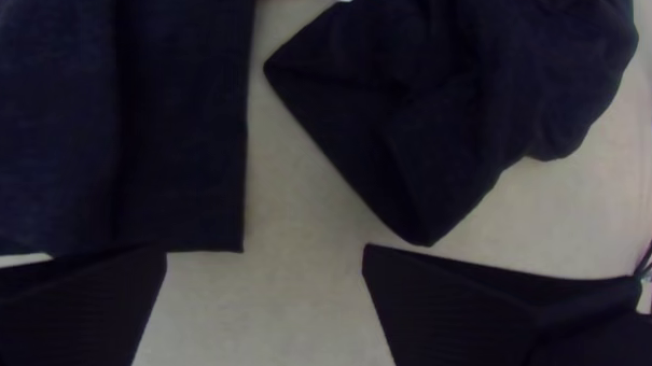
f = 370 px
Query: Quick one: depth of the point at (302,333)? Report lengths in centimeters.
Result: About 16 centimetres
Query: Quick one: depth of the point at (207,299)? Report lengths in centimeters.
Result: About 15 centimetres
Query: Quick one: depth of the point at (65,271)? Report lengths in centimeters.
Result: About 6 centimetres
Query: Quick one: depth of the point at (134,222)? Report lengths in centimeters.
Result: About 13 centimetres
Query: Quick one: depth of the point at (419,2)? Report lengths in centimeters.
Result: About 15 centimetres
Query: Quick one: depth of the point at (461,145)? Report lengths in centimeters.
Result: About 13 centimetres
